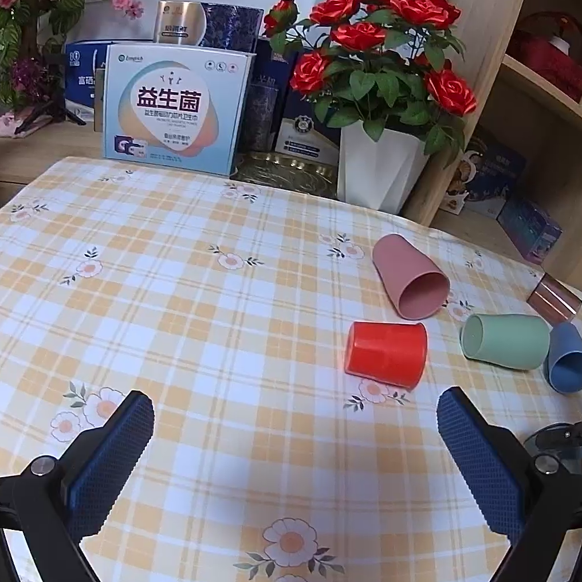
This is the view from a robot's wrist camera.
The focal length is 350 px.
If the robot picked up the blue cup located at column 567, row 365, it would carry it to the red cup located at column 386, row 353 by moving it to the left in the frame.
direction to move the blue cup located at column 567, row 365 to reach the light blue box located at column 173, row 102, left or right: left
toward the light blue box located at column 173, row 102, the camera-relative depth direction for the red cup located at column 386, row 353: farther
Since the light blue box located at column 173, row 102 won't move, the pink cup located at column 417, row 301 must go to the left in the image to meet it.
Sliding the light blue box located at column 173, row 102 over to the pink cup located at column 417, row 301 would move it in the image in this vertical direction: down.
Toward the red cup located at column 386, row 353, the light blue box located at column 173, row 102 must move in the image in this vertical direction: down.
